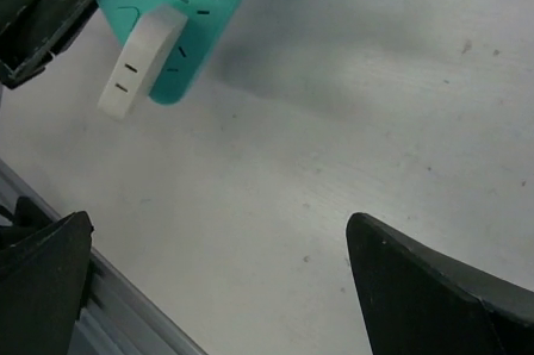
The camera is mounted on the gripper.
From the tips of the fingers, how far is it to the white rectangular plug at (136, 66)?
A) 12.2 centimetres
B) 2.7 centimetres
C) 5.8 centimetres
A

